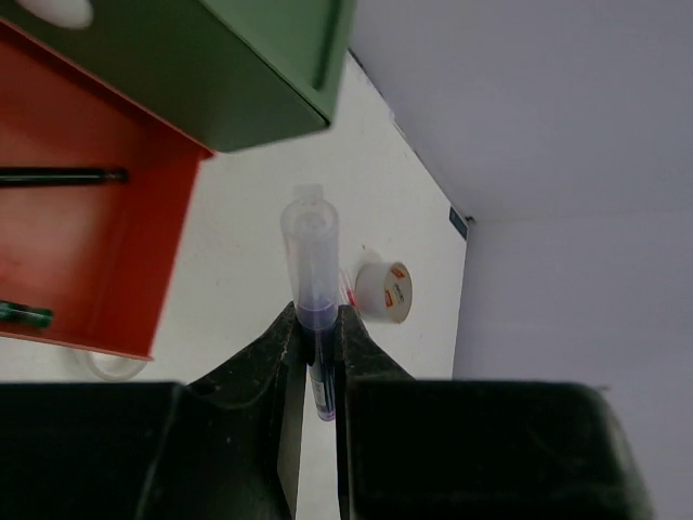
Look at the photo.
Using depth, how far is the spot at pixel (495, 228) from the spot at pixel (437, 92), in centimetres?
43.3 cm
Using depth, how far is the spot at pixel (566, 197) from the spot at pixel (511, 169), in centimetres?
14.2 cm
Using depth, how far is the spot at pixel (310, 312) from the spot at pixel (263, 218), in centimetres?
33.6 cm
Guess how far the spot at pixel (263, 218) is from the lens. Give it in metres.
0.440 m
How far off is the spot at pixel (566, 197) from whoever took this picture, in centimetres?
82.1 cm
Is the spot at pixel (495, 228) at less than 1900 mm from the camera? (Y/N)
Y
